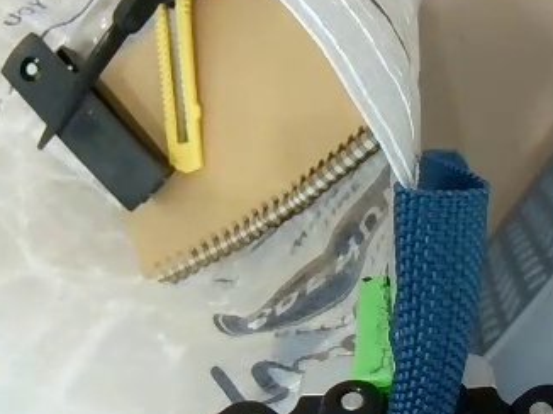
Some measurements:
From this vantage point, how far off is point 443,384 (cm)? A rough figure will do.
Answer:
9
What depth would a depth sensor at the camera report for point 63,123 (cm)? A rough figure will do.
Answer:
26
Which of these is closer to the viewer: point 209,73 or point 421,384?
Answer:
point 421,384
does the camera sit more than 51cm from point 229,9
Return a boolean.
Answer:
false
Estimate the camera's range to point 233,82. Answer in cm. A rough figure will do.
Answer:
25
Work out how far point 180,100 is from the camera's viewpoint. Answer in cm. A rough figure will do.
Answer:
26
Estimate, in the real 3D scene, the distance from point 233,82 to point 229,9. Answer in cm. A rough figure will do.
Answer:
3
